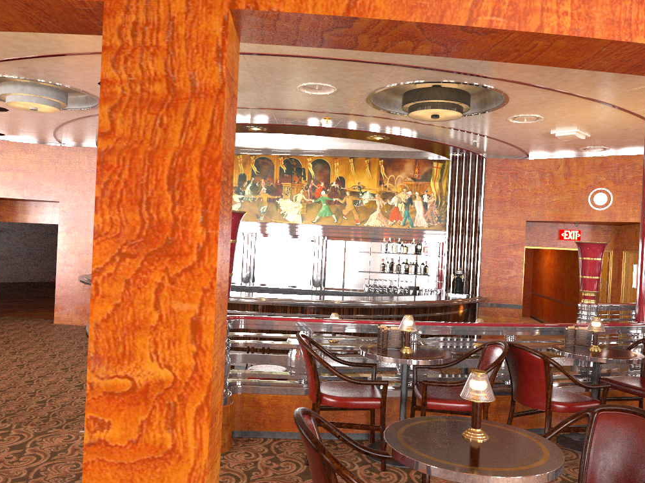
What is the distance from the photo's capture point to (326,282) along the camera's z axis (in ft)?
36.9

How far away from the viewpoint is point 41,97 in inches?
285

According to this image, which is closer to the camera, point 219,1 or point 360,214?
point 219,1

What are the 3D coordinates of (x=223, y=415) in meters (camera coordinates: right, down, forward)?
(-0.66, 1.16, 3.79)

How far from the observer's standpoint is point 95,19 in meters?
1.70

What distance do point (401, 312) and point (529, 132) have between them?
10.6 ft

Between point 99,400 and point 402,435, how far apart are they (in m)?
1.12

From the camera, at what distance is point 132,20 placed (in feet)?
5.13

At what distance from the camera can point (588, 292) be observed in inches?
275

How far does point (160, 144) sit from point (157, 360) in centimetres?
59

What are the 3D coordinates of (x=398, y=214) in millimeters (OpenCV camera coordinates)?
(1442, -508, 10885)

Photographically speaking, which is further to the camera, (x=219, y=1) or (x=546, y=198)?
(x=546, y=198)

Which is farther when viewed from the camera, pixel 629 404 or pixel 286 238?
pixel 286 238

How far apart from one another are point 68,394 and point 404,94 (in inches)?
203

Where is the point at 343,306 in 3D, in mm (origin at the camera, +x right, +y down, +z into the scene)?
(302, 933, 8215)

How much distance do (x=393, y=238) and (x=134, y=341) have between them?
9503 millimetres

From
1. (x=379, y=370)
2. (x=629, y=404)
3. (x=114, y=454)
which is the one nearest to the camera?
(x=114, y=454)

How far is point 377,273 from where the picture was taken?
11.1 metres

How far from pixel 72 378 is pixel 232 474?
450cm

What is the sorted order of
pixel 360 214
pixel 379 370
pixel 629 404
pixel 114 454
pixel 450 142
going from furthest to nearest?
pixel 360 214 → pixel 450 142 → pixel 379 370 → pixel 629 404 → pixel 114 454

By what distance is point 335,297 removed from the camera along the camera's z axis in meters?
8.67

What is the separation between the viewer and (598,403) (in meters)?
3.87

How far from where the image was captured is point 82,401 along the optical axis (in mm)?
6183
